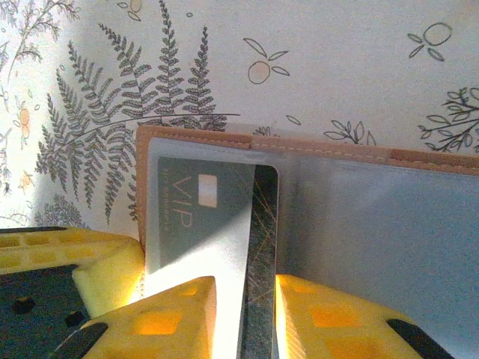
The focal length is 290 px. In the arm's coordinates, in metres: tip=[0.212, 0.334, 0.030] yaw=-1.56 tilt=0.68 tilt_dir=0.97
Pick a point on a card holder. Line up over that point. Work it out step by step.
Card holder: pixel (378, 221)
Spot straight below the gripper: (257, 282)
Gap right in the picture: about 0.037 m
Gap up in the picture: about 0.024 m
Picture right, in the arm's axes = (cos(yaw), sin(yaw)) = (cos(-1.56), sin(-1.56)) = (0.011, -1.000)
Picture up, in the arm's axes = (-sin(yaw), cos(yaw)) = (1.000, 0.011)
Move = gap right * picture right + gap up * picture up = 0.037 * (0.011, -1.000) + 0.024 * (1.000, 0.011) = (0.024, -0.037) m
Goal = tip + move = (0.212, 0.334) + (0.024, -0.037) = (0.236, 0.297) m
Distance to move = sqrt(0.024^2 + (-0.037)^2) = 0.044 m
Lined up already (within 0.02 m)? 0.044 >= 0.02, so no
